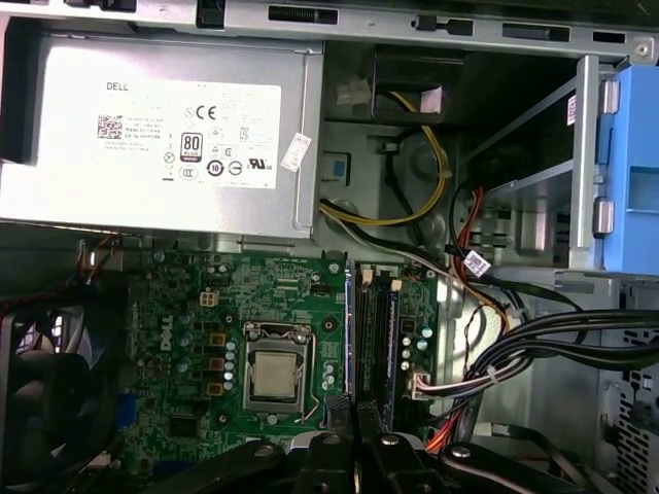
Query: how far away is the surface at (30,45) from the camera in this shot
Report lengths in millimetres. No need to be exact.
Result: Approximately 165 mm.
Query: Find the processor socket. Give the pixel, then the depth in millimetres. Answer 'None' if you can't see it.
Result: (276,376), 300 mm
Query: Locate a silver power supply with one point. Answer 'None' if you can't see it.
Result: (155,134)
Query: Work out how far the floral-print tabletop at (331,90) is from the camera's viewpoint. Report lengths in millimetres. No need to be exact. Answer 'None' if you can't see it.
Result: None
